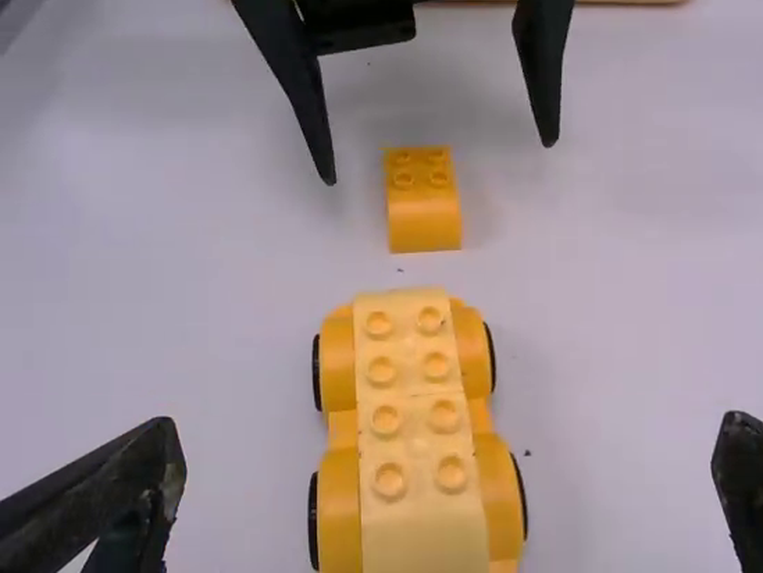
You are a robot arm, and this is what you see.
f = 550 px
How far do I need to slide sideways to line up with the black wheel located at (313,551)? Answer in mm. Left by 39 mm.
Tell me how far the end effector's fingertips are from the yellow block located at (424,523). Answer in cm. 5.5 cm.
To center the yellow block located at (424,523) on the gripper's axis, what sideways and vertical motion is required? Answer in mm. Left by 6 mm / down by 50 mm.
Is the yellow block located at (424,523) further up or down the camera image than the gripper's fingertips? Down.
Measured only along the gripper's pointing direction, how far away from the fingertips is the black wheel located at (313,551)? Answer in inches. 1.2 in.
